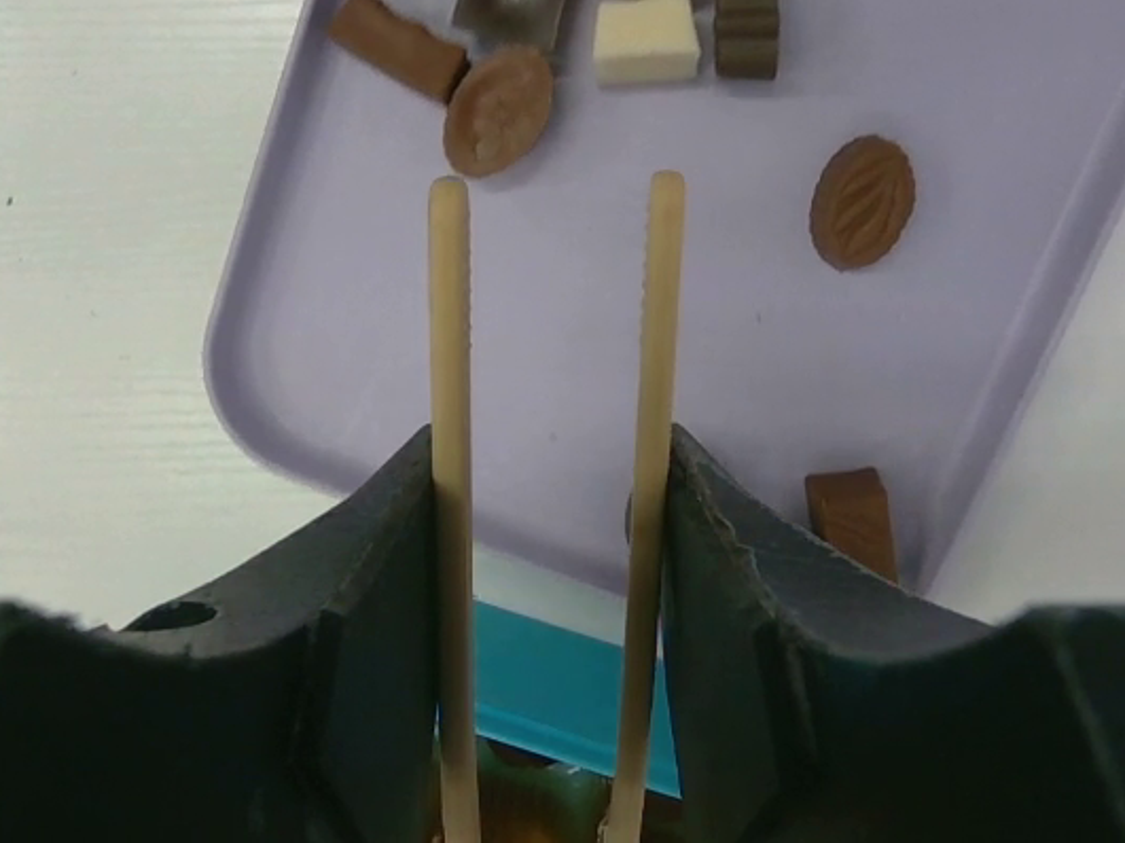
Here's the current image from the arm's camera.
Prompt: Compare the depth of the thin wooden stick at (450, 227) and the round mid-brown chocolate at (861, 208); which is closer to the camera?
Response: the thin wooden stick

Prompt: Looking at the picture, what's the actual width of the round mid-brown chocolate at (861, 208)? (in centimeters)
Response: 2.5 cm

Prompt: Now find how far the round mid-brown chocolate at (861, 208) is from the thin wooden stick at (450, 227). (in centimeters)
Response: 15.6 cm

